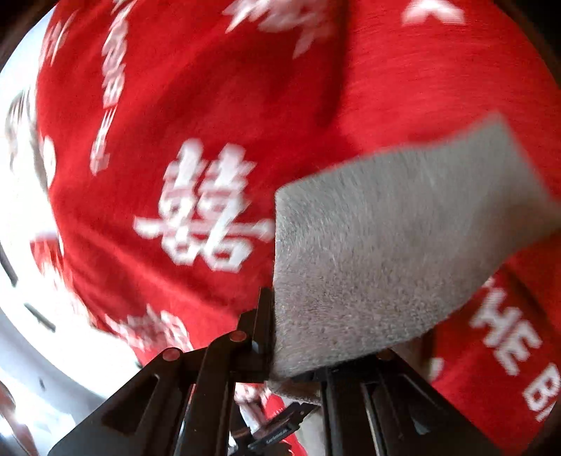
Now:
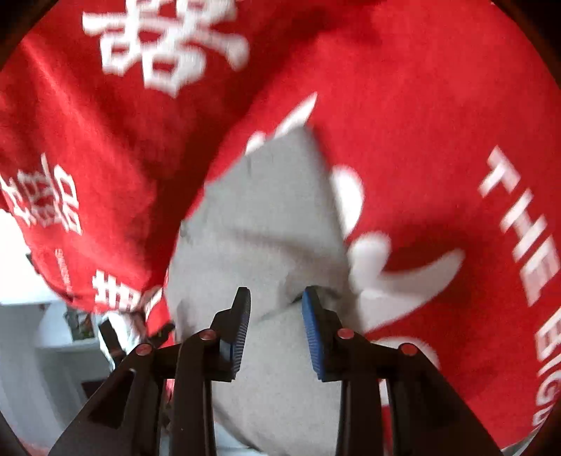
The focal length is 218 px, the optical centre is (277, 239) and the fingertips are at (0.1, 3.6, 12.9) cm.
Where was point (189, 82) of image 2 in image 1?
[244, 259]
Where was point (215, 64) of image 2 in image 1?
[257, 243]
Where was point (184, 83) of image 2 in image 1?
[240, 261]
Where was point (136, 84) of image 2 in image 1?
[204, 268]
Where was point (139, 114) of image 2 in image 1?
[220, 287]
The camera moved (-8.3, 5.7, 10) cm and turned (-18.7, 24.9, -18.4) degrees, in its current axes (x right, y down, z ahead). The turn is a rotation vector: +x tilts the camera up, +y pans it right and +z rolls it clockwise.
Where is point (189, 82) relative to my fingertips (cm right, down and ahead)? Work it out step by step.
Same point in image 1: (244, 259)
Lens distortion: too large to triangulate
Estimated depth ~ 16.4 cm
Right of the camera ~ -8.8 cm
Down from the camera ~ -15.7 cm
From the fingertips = (right, down, depth) - fingertips = (-8.8, -15.7, 16.4) - (0.1, 3.6, 12.9) = (-8.9, -19.3, 3.5) cm
Would the fingertips close on that exact spot? no
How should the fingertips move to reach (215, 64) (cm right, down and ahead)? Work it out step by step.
Same point in image 1: (257, 243)
Lens distortion: too large to triangulate
Estimated depth ~ 15.5 cm
Right of the camera ~ -6.0 cm
Down from the camera ~ -17.2 cm
From the fingertips = (right, down, depth) - fingertips = (-6.0, -17.2, 15.5) - (0.1, 3.6, 12.9) = (-6.1, -20.8, 2.6) cm
Would the fingertips close on that exact spot? no
